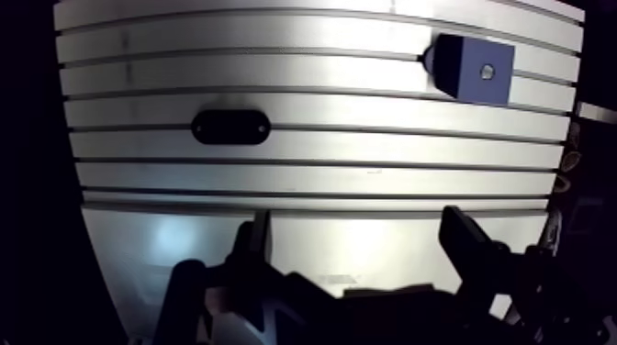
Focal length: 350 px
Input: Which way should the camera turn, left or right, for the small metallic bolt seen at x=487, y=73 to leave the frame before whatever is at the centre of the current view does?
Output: left
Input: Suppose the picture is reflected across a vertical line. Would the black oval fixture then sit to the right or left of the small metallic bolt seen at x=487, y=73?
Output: right
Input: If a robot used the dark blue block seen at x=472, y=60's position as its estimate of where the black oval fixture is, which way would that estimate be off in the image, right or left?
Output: right
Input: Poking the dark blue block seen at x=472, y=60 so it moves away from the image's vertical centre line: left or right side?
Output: left
